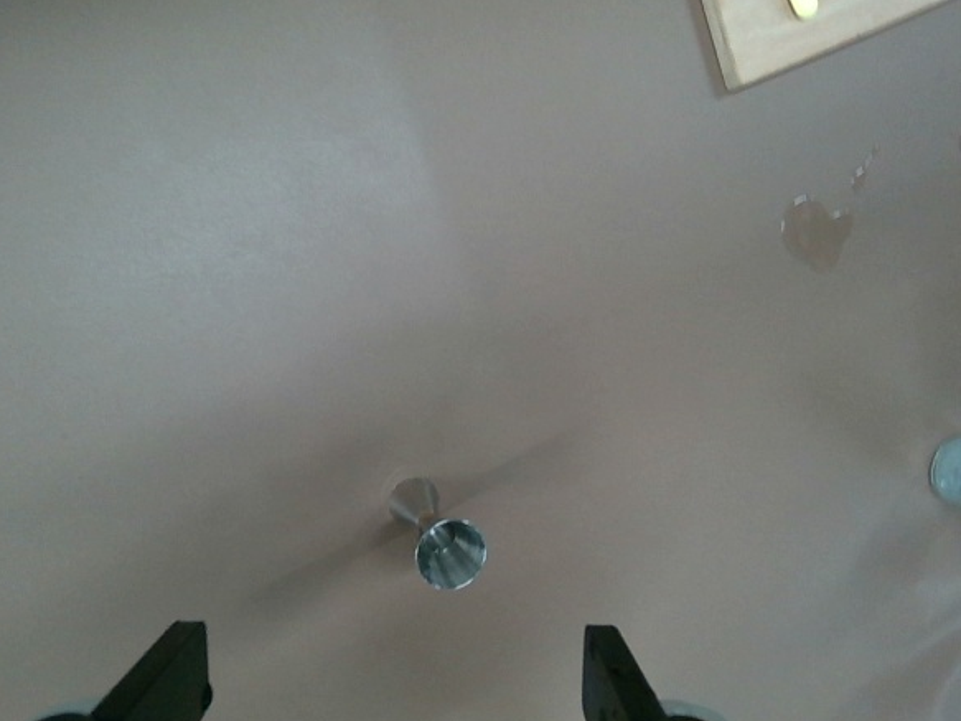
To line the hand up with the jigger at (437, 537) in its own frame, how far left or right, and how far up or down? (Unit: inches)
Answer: 0.3 in to the right, then 2.5 in down
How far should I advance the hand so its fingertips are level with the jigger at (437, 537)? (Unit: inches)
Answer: 11.0 in
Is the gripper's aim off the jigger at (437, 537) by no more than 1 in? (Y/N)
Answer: N
